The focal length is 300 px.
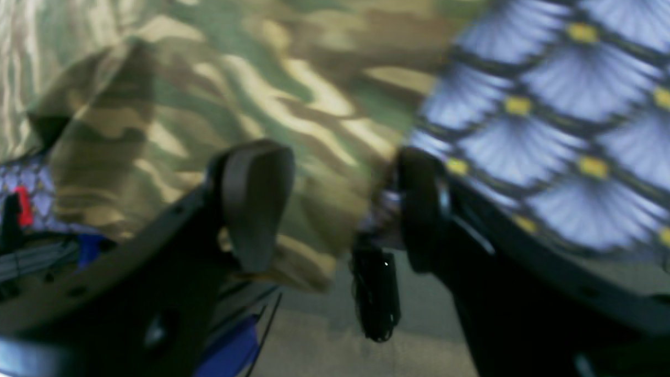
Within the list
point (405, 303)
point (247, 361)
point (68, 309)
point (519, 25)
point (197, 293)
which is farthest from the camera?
point (405, 303)

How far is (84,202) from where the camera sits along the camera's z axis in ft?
0.648

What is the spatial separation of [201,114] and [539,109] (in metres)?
0.151

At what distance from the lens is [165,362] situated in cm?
6.9

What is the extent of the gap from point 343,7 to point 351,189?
0.245 ft

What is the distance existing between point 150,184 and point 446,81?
17.1cm

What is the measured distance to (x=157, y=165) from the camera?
177 mm

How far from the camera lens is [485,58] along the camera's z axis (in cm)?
10.8

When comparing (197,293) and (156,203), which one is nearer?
(197,293)

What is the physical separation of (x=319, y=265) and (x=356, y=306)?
86.7cm

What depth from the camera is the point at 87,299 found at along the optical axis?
5.2 cm

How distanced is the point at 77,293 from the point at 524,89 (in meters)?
0.133

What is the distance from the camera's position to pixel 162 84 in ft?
0.537

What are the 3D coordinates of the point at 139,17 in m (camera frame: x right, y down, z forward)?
(-0.107, -0.094, 0.164)

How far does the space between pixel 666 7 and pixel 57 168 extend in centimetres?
29.0

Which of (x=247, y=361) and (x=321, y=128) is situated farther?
(x=247, y=361)

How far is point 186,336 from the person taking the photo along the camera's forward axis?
74 mm

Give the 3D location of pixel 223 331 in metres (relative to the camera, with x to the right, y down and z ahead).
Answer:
(-0.129, 0.166, 0.352)

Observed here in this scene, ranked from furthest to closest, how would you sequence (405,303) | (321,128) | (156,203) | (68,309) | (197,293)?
(405,303)
(156,203)
(321,128)
(197,293)
(68,309)

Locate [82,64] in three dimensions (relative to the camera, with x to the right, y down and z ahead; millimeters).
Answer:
(-144, -71, 171)

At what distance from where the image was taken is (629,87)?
0.092 meters

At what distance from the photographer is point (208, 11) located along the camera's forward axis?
0.472 ft

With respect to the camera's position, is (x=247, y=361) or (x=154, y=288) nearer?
(x=154, y=288)
